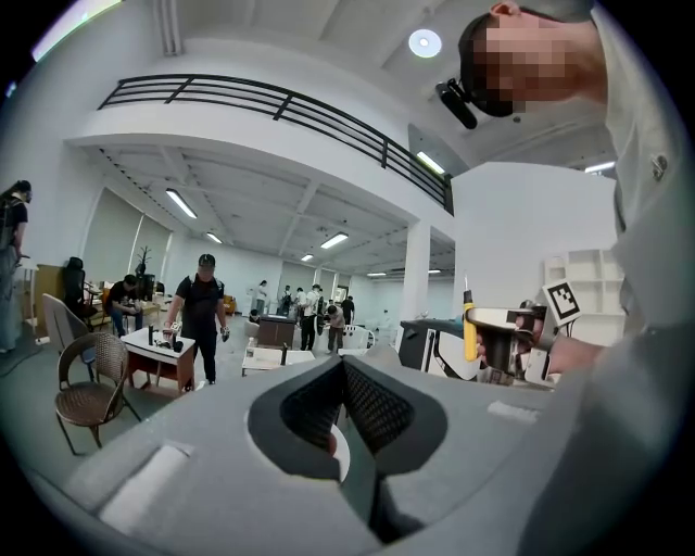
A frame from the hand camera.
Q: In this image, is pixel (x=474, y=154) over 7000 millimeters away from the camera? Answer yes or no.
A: no
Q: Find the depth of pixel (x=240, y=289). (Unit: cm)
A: 513
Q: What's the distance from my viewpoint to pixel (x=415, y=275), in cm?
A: 209
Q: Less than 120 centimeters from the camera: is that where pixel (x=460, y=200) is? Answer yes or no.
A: no
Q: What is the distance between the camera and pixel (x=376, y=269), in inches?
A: 205
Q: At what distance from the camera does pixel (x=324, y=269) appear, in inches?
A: 218
